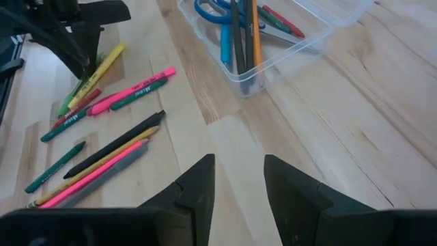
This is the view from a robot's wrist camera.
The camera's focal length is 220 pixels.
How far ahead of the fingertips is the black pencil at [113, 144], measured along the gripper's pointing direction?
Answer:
14.8 cm
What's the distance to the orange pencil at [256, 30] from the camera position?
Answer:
27.9 cm
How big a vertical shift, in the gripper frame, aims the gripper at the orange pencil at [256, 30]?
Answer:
Up: 6.9 cm
